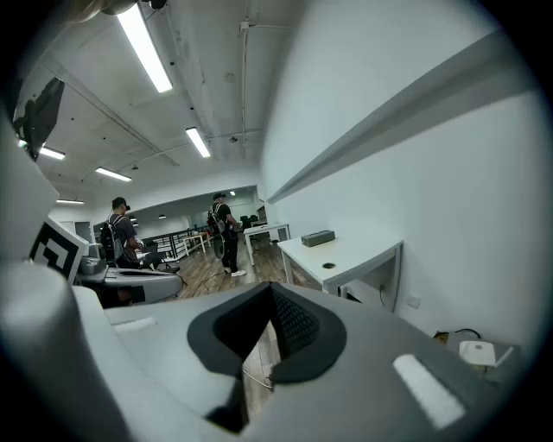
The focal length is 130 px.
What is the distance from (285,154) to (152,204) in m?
5.096

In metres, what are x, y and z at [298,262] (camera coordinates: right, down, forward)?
(0.146, 0.262, 0.742)

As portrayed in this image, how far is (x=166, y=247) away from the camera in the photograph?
420.8cm

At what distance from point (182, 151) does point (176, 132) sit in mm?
906

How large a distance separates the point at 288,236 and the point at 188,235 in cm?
432.5

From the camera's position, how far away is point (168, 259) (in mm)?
4077

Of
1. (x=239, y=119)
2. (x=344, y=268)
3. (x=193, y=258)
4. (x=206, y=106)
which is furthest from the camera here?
(x=193, y=258)

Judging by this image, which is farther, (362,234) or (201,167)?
(201,167)

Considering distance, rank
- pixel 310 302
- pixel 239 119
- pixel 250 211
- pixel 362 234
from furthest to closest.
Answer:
pixel 250 211
pixel 239 119
pixel 362 234
pixel 310 302

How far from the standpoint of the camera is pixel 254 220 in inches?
227.53

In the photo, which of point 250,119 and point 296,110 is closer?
point 296,110

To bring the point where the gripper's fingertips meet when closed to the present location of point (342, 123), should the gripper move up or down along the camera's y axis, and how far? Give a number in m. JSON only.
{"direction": "up", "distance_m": 0.677}

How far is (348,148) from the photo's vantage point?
34.64 inches

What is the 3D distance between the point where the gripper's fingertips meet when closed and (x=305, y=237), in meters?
0.908

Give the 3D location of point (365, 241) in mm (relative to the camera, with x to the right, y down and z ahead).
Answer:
(615, 152, 769)

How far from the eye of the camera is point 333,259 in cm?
64.6

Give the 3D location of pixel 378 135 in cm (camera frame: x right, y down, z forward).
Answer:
(65.4, -51.7, 60.0)

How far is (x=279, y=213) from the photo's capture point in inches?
139.56

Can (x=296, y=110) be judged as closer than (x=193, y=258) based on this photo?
Yes

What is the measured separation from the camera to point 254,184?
4635 mm

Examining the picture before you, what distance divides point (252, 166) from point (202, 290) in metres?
4.134

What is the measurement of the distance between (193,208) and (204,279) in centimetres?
349.7

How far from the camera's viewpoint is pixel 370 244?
690 mm

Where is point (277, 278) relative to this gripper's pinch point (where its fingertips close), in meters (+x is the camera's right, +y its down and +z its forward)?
(0.074, 0.964, 1.995)

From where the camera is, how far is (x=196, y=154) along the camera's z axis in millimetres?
3616

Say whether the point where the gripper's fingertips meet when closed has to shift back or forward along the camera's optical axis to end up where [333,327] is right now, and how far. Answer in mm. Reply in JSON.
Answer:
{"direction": "back", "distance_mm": 58}

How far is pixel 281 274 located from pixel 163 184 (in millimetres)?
4977
